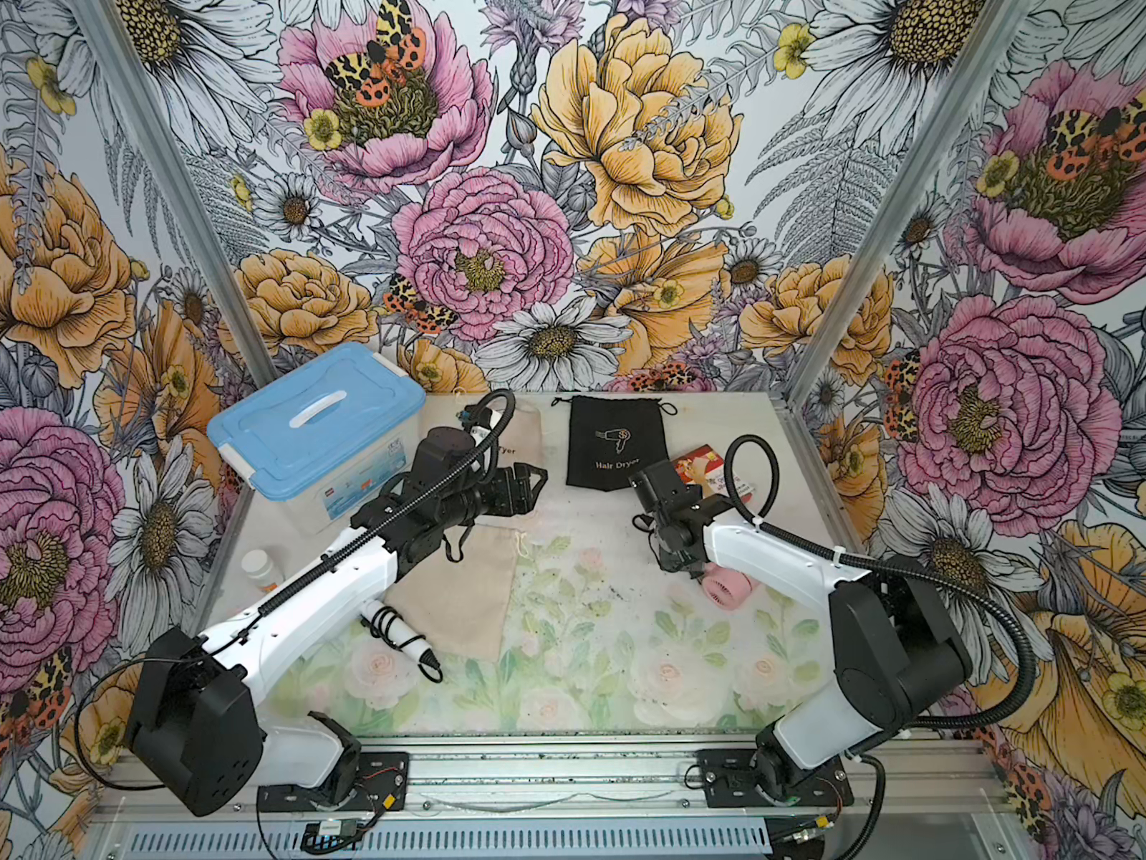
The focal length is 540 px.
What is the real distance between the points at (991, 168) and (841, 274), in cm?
29.4
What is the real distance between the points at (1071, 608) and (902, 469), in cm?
32.0
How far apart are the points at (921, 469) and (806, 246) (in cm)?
44.3
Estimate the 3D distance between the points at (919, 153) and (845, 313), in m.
0.293
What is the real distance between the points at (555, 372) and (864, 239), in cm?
63.4
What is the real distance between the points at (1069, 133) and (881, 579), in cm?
62.5
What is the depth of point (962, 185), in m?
0.818
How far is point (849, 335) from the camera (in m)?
1.091
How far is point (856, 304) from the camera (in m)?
1.055
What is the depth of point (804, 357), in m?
1.196
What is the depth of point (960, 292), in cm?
82.1
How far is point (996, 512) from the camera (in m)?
0.761
